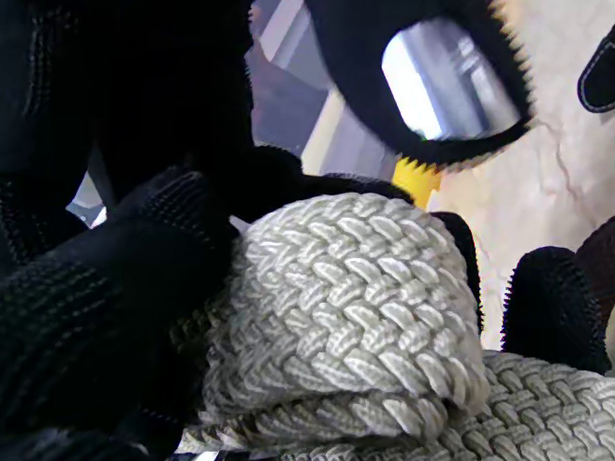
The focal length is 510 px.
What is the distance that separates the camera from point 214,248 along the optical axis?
0.284ft

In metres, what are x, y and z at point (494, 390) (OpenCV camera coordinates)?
(0.034, 0.029, 0.091)

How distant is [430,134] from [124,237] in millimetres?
46

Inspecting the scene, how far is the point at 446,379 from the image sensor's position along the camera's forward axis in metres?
0.073

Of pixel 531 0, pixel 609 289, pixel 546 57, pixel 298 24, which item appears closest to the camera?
pixel 609 289

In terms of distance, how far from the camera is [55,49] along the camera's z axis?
0.099 metres

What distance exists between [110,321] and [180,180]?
0.032 m

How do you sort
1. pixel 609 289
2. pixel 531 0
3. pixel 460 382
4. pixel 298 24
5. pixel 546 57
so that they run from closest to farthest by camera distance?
pixel 460 382 → pixel 609 289 → pixel 546 57 → pixel 531 0 → pixel 298 24

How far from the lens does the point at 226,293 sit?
87mm

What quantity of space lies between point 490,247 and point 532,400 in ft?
1.148

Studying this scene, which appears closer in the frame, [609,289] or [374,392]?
[374,392]

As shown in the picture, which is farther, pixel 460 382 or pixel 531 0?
pixel 531 0

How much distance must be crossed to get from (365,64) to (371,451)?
65mm

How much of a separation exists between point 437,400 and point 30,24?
3.79 inches

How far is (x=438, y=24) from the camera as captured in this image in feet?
0.206

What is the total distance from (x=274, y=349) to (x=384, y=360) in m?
0.017

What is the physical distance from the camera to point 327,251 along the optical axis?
0.081 metres

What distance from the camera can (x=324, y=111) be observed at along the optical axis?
2.052 feet

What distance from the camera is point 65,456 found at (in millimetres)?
50

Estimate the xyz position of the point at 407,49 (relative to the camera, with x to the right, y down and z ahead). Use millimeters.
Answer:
(12, -22, 64)

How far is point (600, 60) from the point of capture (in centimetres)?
29.8

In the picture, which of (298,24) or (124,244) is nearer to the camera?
(124,244)

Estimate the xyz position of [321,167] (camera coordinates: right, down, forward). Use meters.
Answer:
(0.016, -0.070, 0.587)
